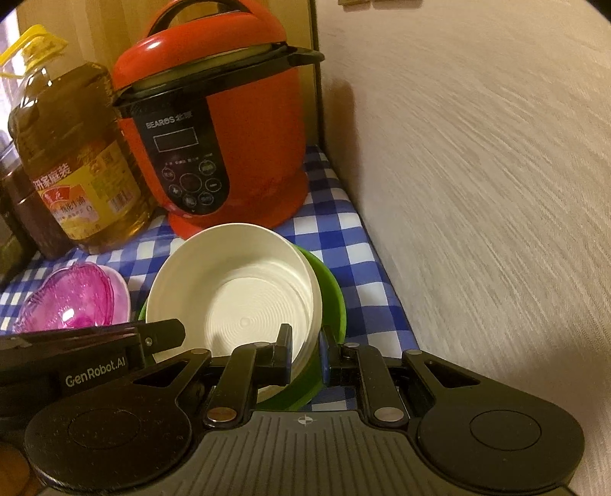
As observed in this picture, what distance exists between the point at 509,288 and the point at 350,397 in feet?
0.489

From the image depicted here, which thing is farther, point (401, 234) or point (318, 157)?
point (318, 157)

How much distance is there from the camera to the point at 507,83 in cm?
8.0

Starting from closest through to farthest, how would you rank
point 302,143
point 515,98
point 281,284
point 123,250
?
1. point 515,98
2. point 281,284
3. point 302,143
4. point 123,250

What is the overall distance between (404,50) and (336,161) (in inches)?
10.93

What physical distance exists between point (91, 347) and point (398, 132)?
0.241 meters

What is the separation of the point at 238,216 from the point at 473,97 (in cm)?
25.9

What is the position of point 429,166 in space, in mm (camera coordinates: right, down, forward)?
(84, -66, 172)

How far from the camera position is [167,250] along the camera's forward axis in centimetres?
34.5

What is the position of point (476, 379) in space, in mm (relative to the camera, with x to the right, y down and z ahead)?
(49, 33, 66)

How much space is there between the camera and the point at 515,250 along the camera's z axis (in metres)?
0.107

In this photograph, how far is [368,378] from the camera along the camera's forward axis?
0.073 metres

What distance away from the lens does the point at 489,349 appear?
0.134 metres

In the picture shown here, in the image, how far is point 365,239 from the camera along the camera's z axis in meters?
0.320

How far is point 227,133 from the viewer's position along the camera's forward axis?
228 millimetres

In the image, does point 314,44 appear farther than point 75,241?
Yes

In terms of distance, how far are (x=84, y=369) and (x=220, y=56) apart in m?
0.250

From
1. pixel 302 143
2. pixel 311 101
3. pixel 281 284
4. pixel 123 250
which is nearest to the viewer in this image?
pixel 281 284

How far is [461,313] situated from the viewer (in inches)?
6.45

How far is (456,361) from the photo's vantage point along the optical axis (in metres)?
0.173

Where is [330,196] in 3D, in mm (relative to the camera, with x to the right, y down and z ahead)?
(36, -91, 379)

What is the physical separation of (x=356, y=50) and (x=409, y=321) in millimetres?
279

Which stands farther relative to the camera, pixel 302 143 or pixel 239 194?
pixel 302 143
